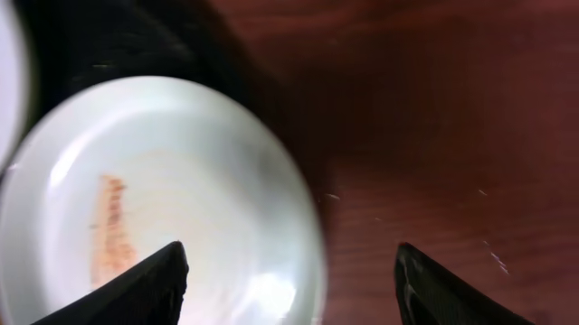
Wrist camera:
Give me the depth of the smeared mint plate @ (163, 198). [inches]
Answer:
6.9 in, roughly.
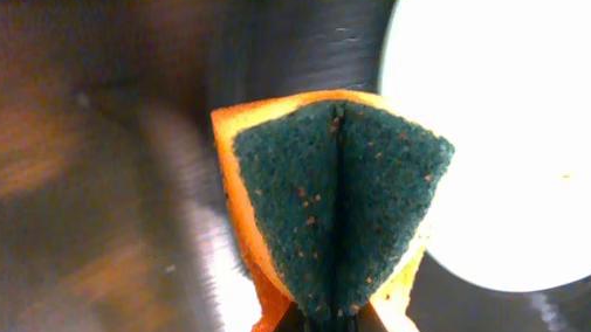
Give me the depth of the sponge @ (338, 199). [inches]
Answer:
3.2 in, roughly.
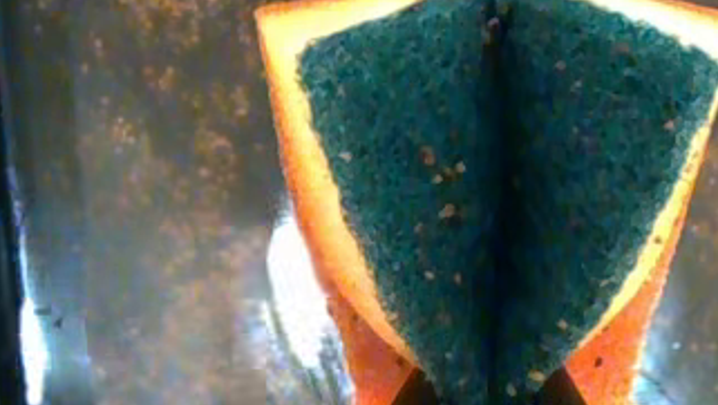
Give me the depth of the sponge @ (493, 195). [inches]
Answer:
3.1 in, roughly.
